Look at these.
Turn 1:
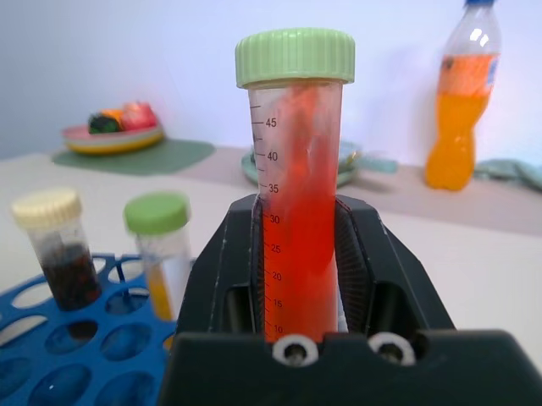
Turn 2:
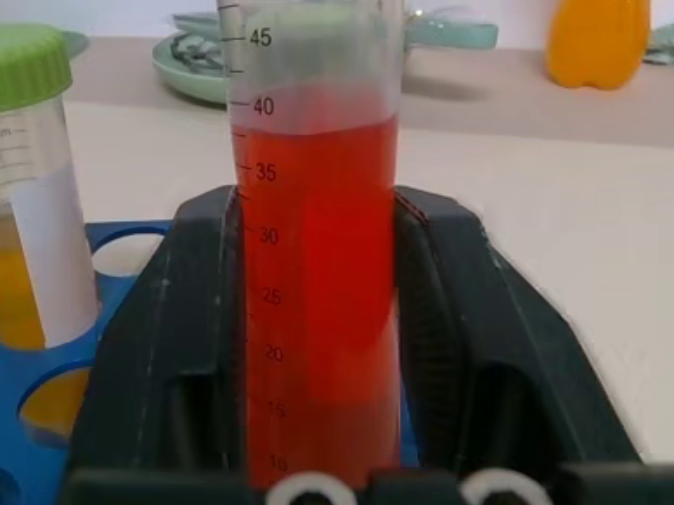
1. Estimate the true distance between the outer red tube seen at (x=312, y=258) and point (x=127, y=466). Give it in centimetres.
Somewhere around 4.2 centimetres.
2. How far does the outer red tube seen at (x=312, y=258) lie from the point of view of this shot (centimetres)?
Depth: 9.8 centimetres.
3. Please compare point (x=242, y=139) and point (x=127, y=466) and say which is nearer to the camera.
It's point (x=127, y=466).
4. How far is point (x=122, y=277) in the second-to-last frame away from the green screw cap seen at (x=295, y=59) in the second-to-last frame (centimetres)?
I get 21.8 centimetres.
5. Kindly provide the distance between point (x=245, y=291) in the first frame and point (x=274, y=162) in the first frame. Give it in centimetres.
Estimated: 4.1 centimetres.
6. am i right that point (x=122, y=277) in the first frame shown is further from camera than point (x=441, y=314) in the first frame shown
yes
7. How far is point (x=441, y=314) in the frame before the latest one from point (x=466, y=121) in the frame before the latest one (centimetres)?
The distance is about 43.6 centimetres.
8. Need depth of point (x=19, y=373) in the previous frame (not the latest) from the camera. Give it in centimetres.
Point (x=19, y=373) in the previous frame (not the latest) sits about 16.8 centimetres away.
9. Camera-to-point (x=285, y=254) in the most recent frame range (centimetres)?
9.9 centimetres from the camera.
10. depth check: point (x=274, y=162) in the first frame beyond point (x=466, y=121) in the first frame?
no
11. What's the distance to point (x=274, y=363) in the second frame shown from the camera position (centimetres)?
It's roughly 10.7 centimetres from the lens.
